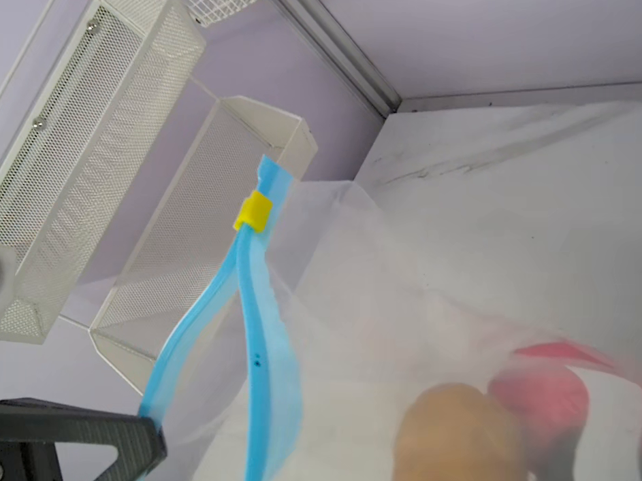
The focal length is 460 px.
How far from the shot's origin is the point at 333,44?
0.671 metres

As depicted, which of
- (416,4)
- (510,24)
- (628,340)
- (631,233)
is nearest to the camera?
(628,340)

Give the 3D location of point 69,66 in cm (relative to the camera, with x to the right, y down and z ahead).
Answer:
(-27.3, -17.7, 46.7)

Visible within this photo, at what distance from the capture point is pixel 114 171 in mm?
401

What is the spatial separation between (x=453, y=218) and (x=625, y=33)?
7.96 inches

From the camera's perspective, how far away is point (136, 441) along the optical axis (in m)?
0.158

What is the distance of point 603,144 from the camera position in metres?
0.480

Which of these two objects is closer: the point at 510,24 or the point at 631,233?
the point at 631,233

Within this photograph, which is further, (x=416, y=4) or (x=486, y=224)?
(x=416, y=4)

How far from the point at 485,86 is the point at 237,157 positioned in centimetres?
31.6

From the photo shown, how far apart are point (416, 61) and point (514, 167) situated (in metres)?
0.203

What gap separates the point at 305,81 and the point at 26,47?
36.3cm

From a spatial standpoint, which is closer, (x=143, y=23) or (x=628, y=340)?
(x=628, y=340)

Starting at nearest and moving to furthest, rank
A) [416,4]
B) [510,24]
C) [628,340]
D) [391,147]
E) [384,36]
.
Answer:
[628,340] → [510,24] → [416,4] → [384,36] → [391,147]

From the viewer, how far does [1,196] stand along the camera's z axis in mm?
445

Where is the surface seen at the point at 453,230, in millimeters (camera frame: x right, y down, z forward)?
(138, -8, 541)

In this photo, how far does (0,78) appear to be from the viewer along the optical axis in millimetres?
442

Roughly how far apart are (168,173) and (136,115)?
16.2 cm

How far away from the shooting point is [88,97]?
0.481m

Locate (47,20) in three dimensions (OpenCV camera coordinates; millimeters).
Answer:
(-292, -220, 458)

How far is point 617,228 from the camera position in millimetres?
434

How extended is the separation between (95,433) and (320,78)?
60.8 centimetres

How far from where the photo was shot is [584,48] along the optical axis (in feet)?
1.661
